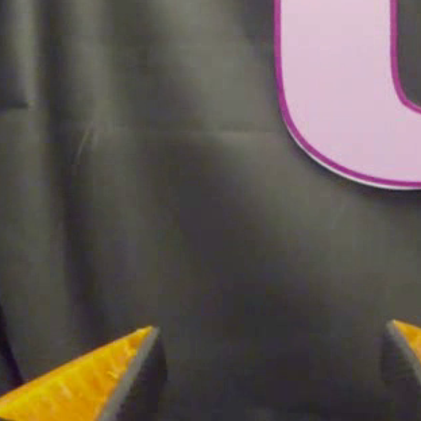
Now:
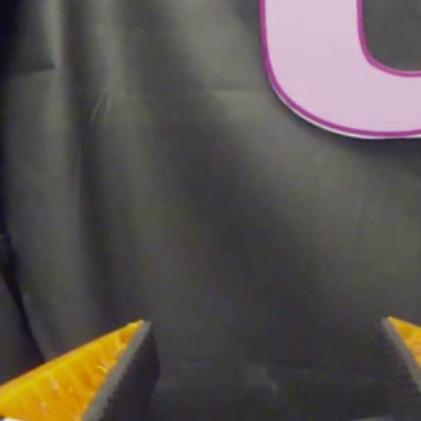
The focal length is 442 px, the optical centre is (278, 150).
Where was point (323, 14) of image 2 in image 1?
[345, 46]
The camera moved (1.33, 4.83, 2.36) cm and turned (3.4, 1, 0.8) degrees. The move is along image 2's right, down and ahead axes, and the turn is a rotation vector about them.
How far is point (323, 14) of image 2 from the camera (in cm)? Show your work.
Same point in image 1: (345, 46)
Lens distortion: too large to triangulate
Depth: about 34.8 cm
